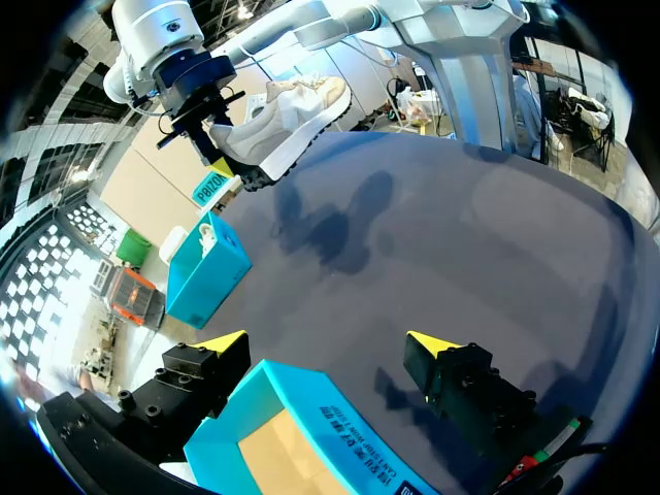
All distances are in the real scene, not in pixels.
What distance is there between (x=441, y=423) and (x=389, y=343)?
0.517 feet

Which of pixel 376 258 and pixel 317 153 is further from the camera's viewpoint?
pixel 317 153

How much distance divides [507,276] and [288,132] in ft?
1.29

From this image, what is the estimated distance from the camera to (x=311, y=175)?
29.83 inches

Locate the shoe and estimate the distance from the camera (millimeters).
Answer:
(284,119), 248 millimeters

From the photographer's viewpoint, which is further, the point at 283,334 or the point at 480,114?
the point at 480,114

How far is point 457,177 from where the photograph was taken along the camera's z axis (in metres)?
0.41

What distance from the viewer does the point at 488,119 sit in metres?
0.54

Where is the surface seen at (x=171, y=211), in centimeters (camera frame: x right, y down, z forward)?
(-190.3, -49.9, 213.0)

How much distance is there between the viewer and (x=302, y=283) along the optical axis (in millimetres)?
488

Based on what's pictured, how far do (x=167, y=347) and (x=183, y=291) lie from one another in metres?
2.94

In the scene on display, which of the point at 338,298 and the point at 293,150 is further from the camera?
the point at 338,298

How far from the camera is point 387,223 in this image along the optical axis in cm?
45.2

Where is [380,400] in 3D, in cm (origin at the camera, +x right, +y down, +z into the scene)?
(7.8, 22.2, 26.7)

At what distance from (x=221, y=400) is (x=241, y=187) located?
2.22 meters

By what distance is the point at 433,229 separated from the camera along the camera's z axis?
1.252 feet

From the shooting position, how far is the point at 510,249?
0.27 meters

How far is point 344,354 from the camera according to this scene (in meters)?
0.34
